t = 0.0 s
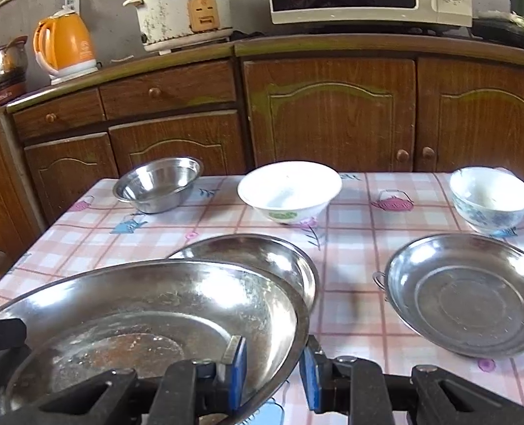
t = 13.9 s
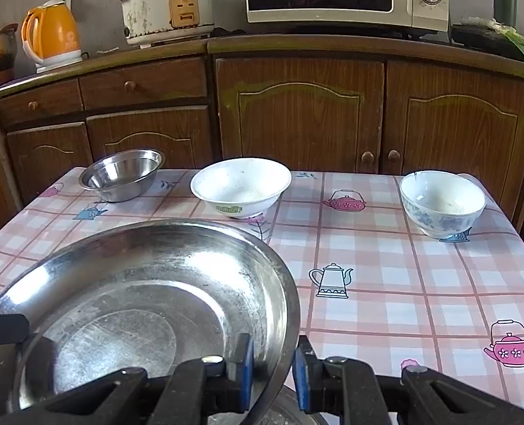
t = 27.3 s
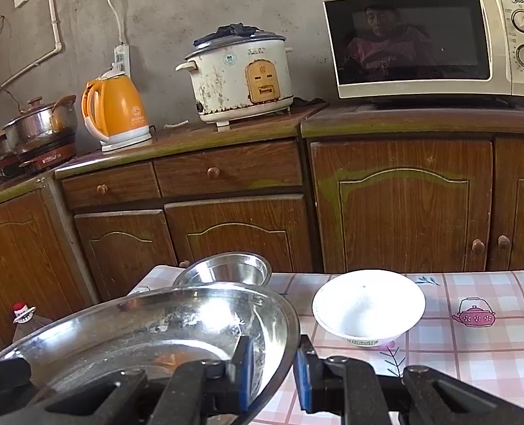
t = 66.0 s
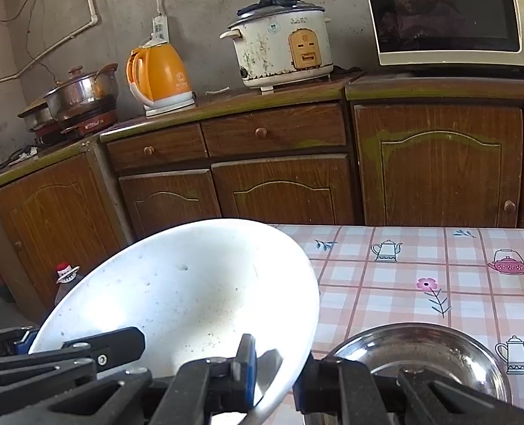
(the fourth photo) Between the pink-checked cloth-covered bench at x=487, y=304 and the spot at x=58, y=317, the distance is 50.7 cm.
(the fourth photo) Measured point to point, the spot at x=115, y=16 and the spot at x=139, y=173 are 91.8 cm apart.
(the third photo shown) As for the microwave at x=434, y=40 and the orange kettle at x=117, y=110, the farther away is the orange kettle.
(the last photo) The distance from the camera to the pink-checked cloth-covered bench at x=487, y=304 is 43.2 cm.
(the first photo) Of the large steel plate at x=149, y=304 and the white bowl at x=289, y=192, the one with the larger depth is the white bowl.
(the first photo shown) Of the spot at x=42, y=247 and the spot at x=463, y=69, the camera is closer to the spot at x=42, y=247.
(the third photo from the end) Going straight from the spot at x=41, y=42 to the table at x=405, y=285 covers 124.1 cm.
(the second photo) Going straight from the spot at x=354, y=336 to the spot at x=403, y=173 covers 57.6 cm.
